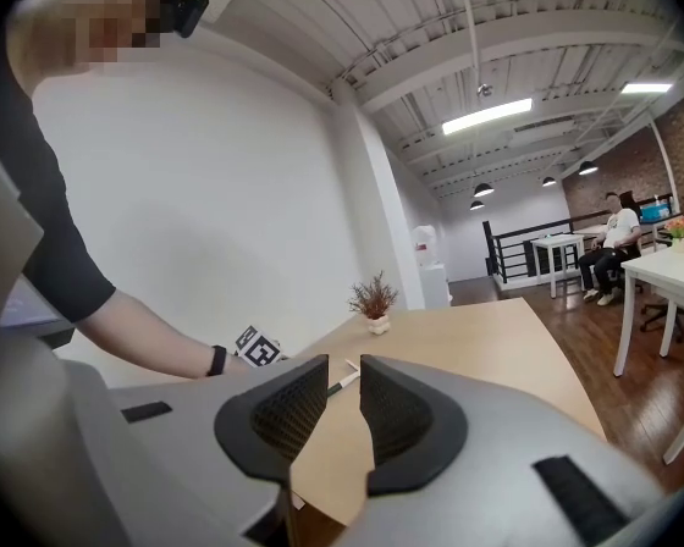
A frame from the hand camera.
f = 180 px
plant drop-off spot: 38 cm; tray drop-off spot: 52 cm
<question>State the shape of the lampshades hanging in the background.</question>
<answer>Rounded domes</answer>
<question>Which object has the greater depth, point x=425, y=100 or point x=483, y=366?</question>
<answer>point x=425, y=100</answer>
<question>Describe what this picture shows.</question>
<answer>A gripper points toward a light wooden table with a small potted plant and a pen-like object, while one person reaches in from the left and another sits in the background of a bright room.</answer>
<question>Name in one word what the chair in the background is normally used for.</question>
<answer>Sitting</answer>
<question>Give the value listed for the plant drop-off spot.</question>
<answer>38 cm</answer>
